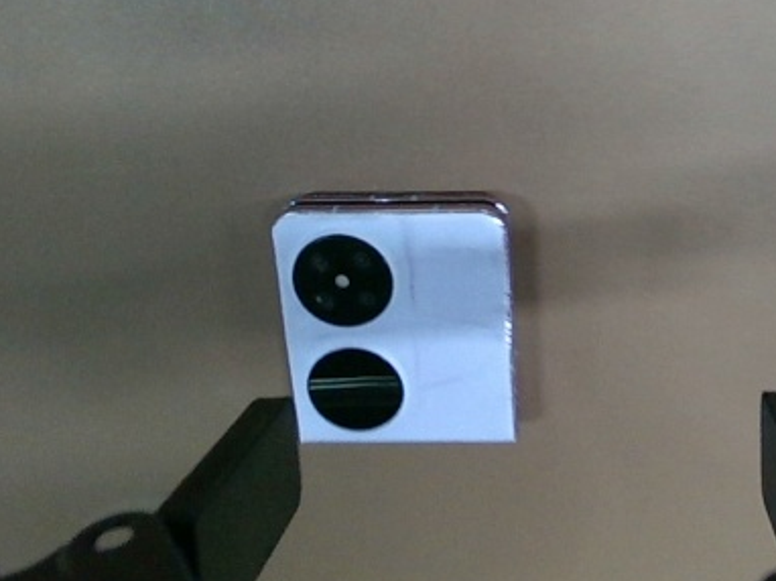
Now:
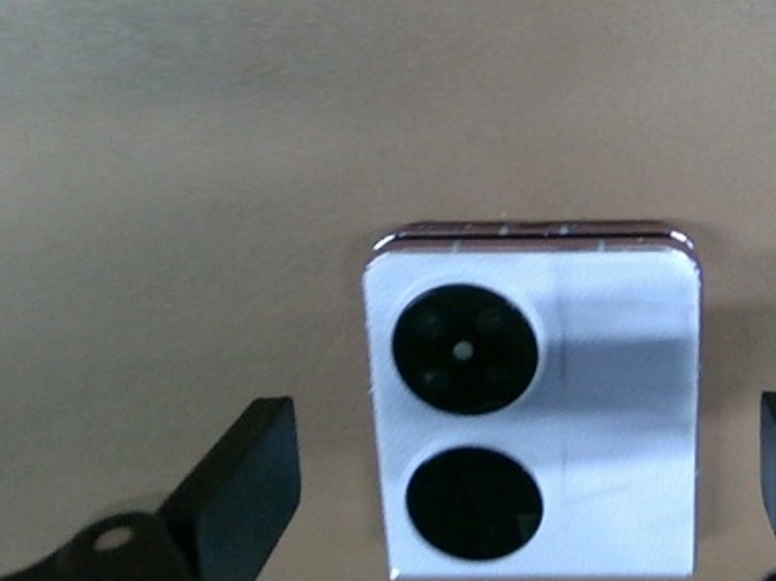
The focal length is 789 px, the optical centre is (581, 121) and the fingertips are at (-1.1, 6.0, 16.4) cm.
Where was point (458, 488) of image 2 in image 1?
[343, 377]
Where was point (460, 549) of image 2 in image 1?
[347, 422]
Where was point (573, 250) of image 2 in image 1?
[415, 212]
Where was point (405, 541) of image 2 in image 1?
[309, 415]
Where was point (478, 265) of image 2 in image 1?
[350, 222]
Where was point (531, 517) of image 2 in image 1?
[395, 398]
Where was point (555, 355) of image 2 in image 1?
[405, 284]
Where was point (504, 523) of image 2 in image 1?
[377, 403]
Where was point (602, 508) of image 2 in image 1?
[445, 393]
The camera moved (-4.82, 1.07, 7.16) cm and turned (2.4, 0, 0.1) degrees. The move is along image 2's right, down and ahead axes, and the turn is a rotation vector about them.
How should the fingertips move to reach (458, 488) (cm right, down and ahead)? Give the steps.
In image 1: (343, 377)
Lens distortion: small
With the camera's turn undone = (343, 377) rotated by (-2.4, 0, -0.1) degrees = (340, 414)
Parallax in x = 340 - 458 = -118 px
Pixels from centre = 340 - 581 = -241 px
Depth = (focal length * move right - pixels from centre * move ahead) / parallax = (789 * (-4.82) - (-241) * 7.16) / (-118) = (-3802.98 - (-1725.56)) / (-118) = -2077.42 / (-118) = 17.6 cm
Right of the camera = (x - centre x) * depth / focal length = (458 - 581) * 17.6 / 789 = -2.7 cm
Down from the camera = (y - centre y) * depth / focal length = (488 - 121) * 17.6 / 789 = 8.2 cm
Offset = (right, down, depth) - fingertips = (-2.7, 8.2, 17.6) - (-1.1, 6.0, 16.4) = (-1.6, 2.2, 1.2) cm
Would the fingertips close on that exact spot? no
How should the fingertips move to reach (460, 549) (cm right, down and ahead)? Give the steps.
In image 1: (347, 422)
Lens distortion: small
With the camera's turn undone = (347, 422) rotated by (-2.4, 0, -0.1) degrees = (344, 461)
Parallax in x = 344 - 460 = -116 px
Pixels from centre = 344 - 581 = -237 px
Depth = (focal length * move right - pixels from centre * move ahead) / parallax = (789 * (-4.82) - (-237) * 7.16) / (-116) = (-3802.98 - (-1696.92)) / (-116) = -2106.06 / (-116) = 18.2 cm
Right of the camera = (x - centre x) * depth / focal length = (460 - 581) * 18.2 / 789 = -2.8 cm
Down from the camera = (y - centre y) * depth / focal length = (549 - 121) * 18.2 / 789 = 9.9 cm
Offset = (right, down, depth) - fingertips = (-2.8, 9.9, 18.2) - (-1.1, 6.0, 16.4) = (-1.7, 3.9, 1.8) cm
Would the fingertips close on that exact spot? no
